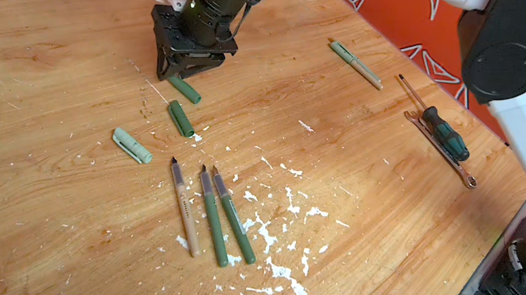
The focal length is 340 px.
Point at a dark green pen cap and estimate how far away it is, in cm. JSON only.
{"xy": [177, 112], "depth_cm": 47.5}
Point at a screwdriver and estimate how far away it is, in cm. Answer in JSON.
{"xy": [448, 137], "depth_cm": 59.9}
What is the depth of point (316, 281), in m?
0.393
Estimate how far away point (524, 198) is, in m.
0.594
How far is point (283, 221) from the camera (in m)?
0.428
